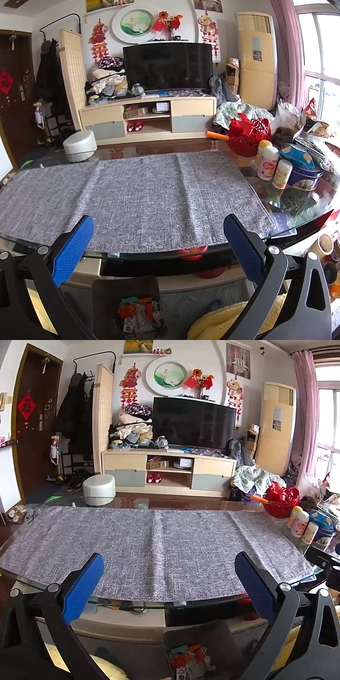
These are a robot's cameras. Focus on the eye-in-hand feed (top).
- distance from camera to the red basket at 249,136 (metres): 0.55
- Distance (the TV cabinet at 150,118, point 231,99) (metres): 0.95
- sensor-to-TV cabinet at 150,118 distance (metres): 1.65
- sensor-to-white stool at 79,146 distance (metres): 1.26
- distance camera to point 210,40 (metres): 1.56
